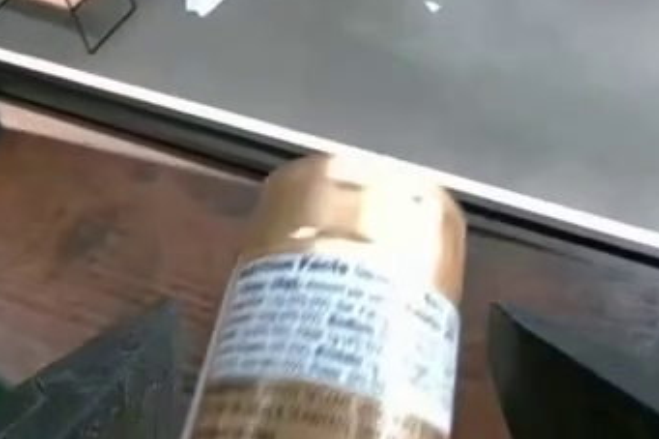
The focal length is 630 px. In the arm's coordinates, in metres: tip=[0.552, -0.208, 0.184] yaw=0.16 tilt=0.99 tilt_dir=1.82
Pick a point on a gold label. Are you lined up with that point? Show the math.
Gold label: pixel (339, 349)
Where the gripper would land if lowered straight down: (342, 323)
Error right in the image ≈ 0.000 m
Error up in the image ≈ -0.012 m
Image right, in the arm's axes = (cos(yaw), sin(yaw)) = (cos(0.16), sin(0.16)) = (0.987, 0.159)
Image up, in the arm's axes = (-sin(yaw), cos(yaw)) = (-0.159, 0.987)
Move = error right * image right + error up * image up = 0.000 * (0.987, 0.159) + (-0.012) * (-0.159, 0.987) = (0.002, -0.012) m
Goal = tip + move = (0.552, -0.208) + (0.002, -0.012) = (0.554, -0.220) m
Length of the move = sqrt(0.002^2 + (-0.012)^2) = 0.012 m
Lined up (within 0.02 m)? 0.012 < 0.02, so yes
